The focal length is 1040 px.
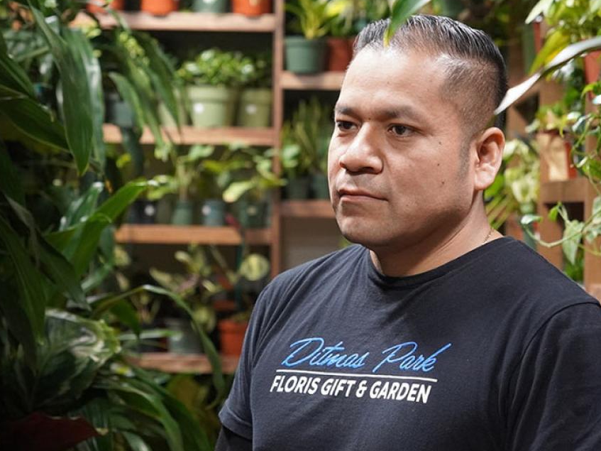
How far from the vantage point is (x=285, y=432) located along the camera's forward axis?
4.19 feet

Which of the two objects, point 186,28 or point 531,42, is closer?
point 531,42

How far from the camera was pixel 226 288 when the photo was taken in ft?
14.5

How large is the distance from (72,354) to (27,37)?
2.45 ft

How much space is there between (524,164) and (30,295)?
1.73 m

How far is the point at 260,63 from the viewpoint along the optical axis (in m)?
4.47

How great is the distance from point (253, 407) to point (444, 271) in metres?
0.31

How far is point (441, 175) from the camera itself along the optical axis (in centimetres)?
124

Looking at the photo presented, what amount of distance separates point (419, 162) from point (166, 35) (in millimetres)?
3649

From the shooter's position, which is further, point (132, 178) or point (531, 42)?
point (132, 178)

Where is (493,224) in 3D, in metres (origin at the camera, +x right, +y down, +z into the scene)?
(0.60, 0.00, 3.23)

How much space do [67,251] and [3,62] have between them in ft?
1.82

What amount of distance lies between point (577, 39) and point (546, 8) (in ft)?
0.35

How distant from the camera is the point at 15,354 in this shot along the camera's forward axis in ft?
6.92

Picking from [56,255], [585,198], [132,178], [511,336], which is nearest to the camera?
[511,336]

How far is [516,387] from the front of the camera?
1127 millimetres

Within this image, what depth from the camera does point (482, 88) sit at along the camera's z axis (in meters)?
1.28

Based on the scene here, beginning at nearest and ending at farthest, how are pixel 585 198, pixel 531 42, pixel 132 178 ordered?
pixel 585 198
pixel 531 42
pixel 132 178

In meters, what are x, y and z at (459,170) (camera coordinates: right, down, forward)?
(0.19, -0.07, 1.26)

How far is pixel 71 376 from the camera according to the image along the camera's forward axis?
6.92 ft

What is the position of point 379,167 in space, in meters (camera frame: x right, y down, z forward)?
(0.09, -0.07, 1.23)

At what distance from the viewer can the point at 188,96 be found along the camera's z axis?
4400 mm

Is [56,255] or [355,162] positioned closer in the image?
[355,162]
